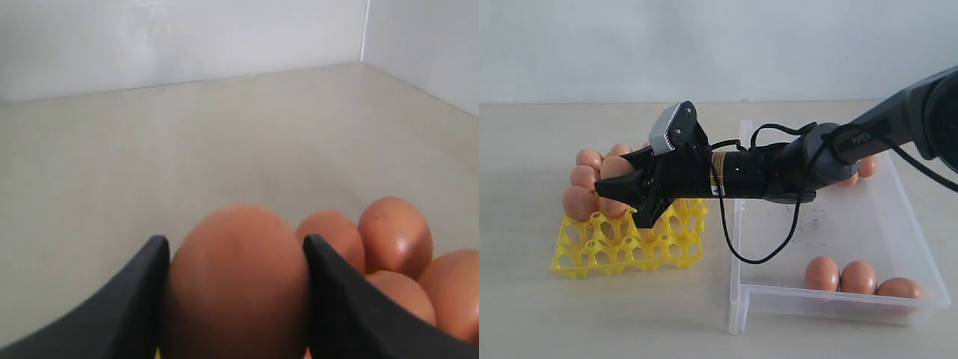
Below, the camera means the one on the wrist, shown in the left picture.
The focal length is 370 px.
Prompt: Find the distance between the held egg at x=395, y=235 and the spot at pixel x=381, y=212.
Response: The distance is about 1.6 cm.

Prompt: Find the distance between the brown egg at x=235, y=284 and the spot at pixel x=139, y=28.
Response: The distance is about 63.7 cm.

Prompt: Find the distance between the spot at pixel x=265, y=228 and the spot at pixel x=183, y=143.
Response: The distance is about 39.3 cm.

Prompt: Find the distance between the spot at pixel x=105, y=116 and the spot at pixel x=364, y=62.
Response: The distance is about 50.6 cm.

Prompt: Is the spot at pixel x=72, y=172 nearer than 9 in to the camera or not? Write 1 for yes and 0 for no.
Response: 0

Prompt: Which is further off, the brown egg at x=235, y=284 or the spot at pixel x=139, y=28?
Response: I'd go with the spot at pixel x=139, y=28.

